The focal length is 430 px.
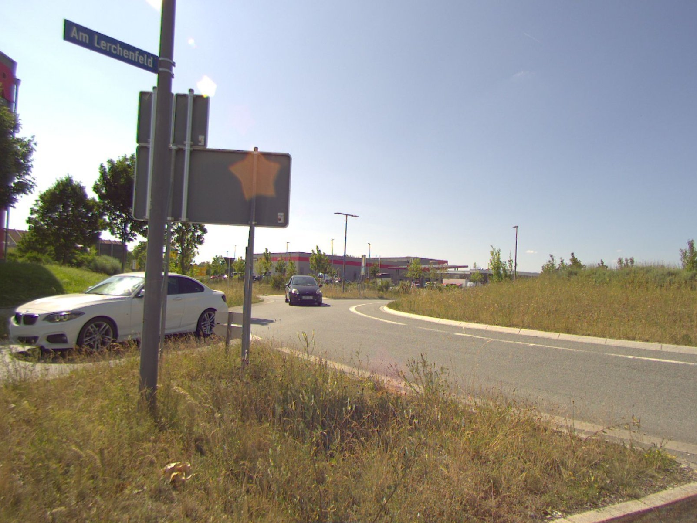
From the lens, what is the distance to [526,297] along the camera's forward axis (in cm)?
1575

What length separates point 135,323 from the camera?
3.55 meters

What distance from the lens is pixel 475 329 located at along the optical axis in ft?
37.1

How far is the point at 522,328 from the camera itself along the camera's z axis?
11237 mm

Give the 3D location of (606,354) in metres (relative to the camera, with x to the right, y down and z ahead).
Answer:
(4.69, 1.63, 7.95)

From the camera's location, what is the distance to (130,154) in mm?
5129

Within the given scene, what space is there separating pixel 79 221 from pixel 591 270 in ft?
142

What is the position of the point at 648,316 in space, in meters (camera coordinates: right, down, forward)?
(7.06, 1.24, 10.31)

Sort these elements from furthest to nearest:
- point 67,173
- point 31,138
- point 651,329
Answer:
point 67,173 > point 31,138 > point 651,329

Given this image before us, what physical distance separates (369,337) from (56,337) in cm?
600

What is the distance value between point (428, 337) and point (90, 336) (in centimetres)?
669

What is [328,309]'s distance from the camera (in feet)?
54.8

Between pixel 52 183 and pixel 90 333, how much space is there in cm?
4237

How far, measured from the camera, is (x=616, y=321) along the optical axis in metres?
10.8

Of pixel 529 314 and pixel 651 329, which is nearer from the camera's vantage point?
pixel 651 329

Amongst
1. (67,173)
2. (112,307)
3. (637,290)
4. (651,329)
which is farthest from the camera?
(67,173)

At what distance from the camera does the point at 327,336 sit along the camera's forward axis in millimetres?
9401

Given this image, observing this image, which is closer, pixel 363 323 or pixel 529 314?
pixel 363 323

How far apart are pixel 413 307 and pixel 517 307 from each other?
12.8 feet

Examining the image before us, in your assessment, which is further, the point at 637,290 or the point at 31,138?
the point at 31,138

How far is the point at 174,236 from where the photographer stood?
16.9 m

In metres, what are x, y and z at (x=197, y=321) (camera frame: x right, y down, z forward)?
(-3.37, 1.29, 9.48)

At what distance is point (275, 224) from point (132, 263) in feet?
258
